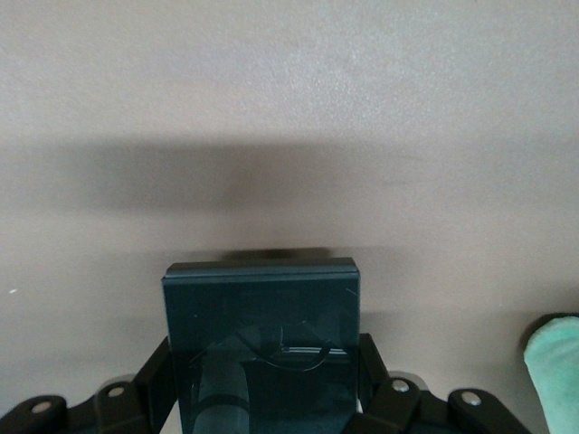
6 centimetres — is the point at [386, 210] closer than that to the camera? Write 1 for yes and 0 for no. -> 0
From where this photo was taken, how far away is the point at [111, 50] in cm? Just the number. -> 12.9
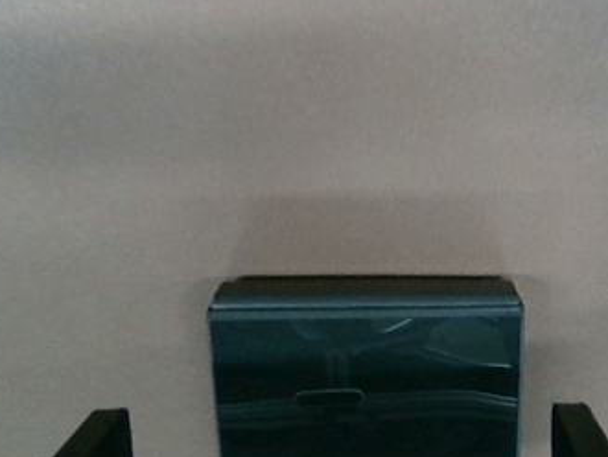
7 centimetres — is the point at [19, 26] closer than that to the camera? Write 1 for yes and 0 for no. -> 0
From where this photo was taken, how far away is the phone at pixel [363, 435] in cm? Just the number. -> 16.2
